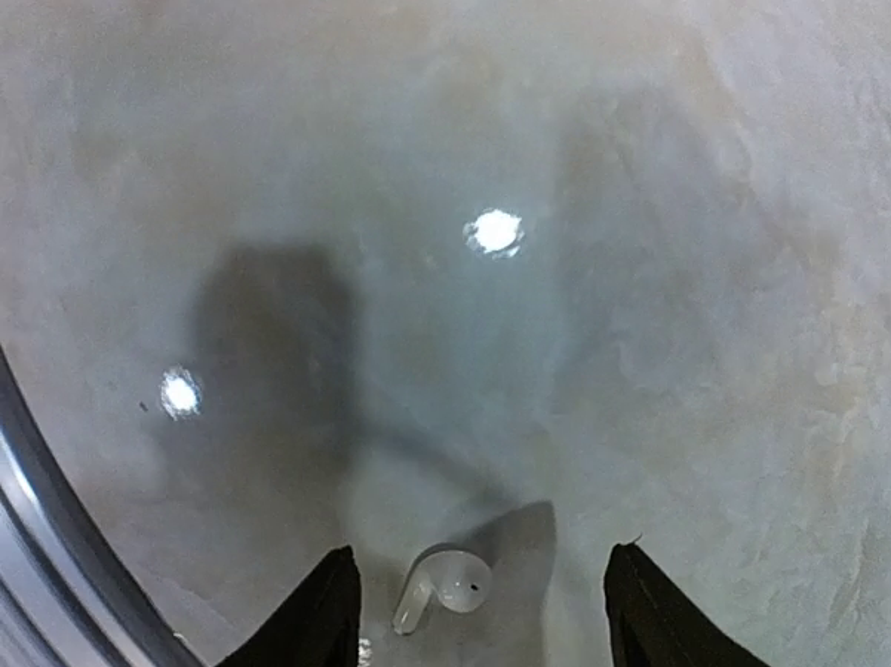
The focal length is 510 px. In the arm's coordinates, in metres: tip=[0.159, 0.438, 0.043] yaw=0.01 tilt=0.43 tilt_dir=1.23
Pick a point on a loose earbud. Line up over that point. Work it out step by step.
Loose earbud: pixel (445, 586)
Spot straight below the gripper: (465, 521)
Error right in the image ~ -0.005 m
Error up in the image ~ -0.020 m
Image right, in the arm's axes = (cos(yaw), sin(yaw)) = (cos(0.01), sin(0.01)) = (1.000, 0.010)
Image up, in the arm's axes = (-sin(yaw), cos(yaw)) = (-0.010, 1.000)
Move = error right * image right + error up * image up = -0.005 * (1.000, 0.010) + (-0.020) * (-0.010, 1.000) = (-0.005, -0.020) m
Target = tip + move = (0.159, 0.438) + (-0.005, -0.020) = (0.154, 0.418) m
Length of the move = sqrt((-0.005)**2 + (-0.020)**2) = 0.021 m
Lined up already (within 0.02 m)? 0.021 >= 0.02, so no
